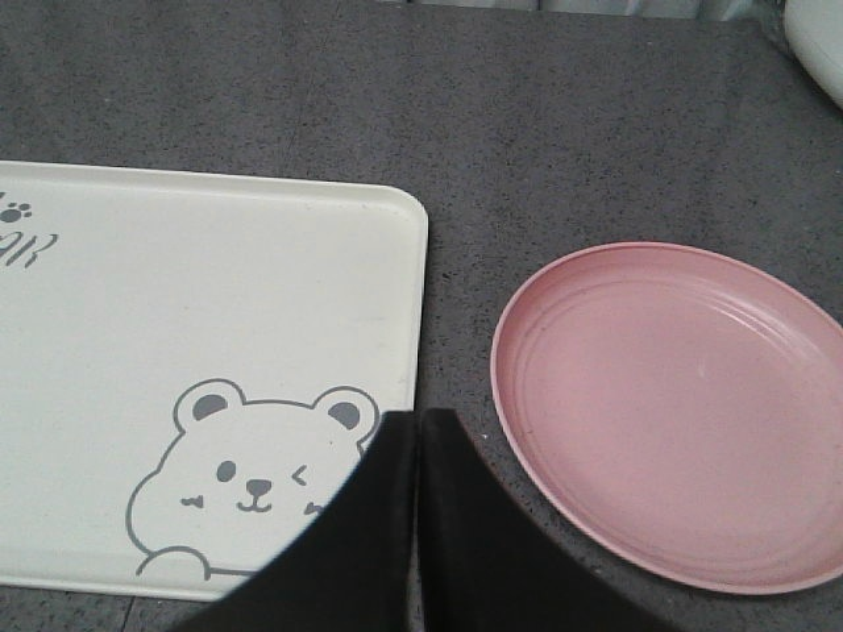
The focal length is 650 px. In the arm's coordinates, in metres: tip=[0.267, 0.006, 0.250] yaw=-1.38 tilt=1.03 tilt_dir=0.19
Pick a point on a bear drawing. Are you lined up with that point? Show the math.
Bear drawing: pixel (250, 470)
Going straight down, the gripper lands: below the picture
Error right in the picture ≈ -0.077 m
Error up in the picture ≈ 0.075 m
Picture right, in the arm's axes = (cos(yaw), sin(yaw)) = (cos(-1.38), sin(-1.38)) = (0.190, -0.982)
Picture up, in the arm's axes = (-sin(yaw), cos(yaw)) = (0.982, 0.190)
Move = error right × picture right + error up × picture up = -0.077 × (0.190, -0.982) + 0.075 × (0.982, 0.190) = (0.059, 0.090) m
Goal = tip + move = (0.267, 0.006) + (0.059, 0.090) = (0.326, 0.096) m
Length of the move = √(0.059² + 0.090²) = 0.108 m
Lined up (within 0.02 m)? 0.108 ≥ 0.02, so no
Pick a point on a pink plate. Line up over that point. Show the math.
Pink plate: pixel (668, 381)
Going straight down, the gripper lands: below the picture
Error right in the picture ≈ 0.138 m
Error up in the picture ≈ 0.130 m
Picture right, in the arm's axes = (cos(yaw), sin(yaw)) = (cos(-1.38), sin(-1.38)) = (0.190, -0.982)
Picture up, in the arm's axes = (-sin(yaw), cos(yaw)) = (0.982, 0.190)
Move = error right × picture right + error up × picture up = 0.138 × (0.190, -0.982) + 0.130 × (0.982, 0.190) = (0.154, -0.111) m
Goal = tip + move = (0.267, 0.006) + (0.154, -0.111) = (0.421, -0.105) m
Length of the move = √(0.154² + (-0.111)²) = 0.190 m
Lined up to begin with (within 0.02 m)? 0.190 ≥ 0.02, so no
